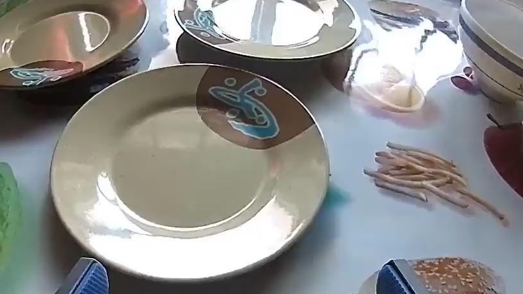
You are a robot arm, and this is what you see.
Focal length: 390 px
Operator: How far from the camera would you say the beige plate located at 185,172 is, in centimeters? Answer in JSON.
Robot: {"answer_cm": 20.9}
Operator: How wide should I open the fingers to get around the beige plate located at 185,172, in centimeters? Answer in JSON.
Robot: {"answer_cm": 14.7}
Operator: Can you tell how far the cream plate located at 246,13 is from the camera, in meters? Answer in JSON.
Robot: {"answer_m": 0.314}
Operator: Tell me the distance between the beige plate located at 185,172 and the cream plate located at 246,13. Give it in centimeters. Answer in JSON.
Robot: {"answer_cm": 17.0}
